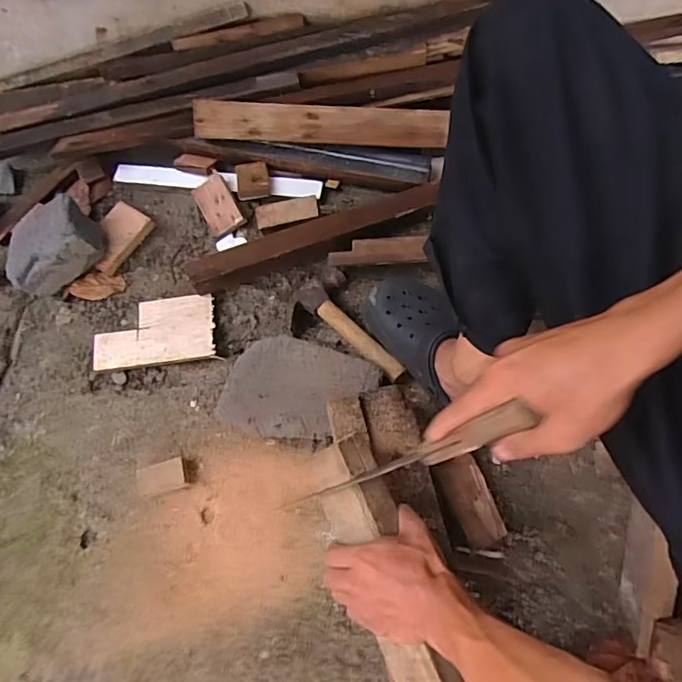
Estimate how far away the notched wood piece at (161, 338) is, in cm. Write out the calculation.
Edge pixels: (93, 340), (215, 325)
Actual size ≈ 18.6 cm
Size in pixels = sqrt((215 - 93)^2 + (340 - 325)^2) = 123 px
Focal length ≈ 530 px
Depth = focal length * actual size / size in pixels = 530 * 18.6 / 123 = 80.1 cm
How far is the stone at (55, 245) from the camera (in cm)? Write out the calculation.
Edge pixels: (13, 288), (90, 217)
Actual size ≈ 15.9 cm
Size in pixels = sqrt((90 - 13)^2 + (288 - 217)^2) = 105 px
Depth = focal length * actual size / size in pixels = 530 * 15.9 / 105 = 80.3 cm
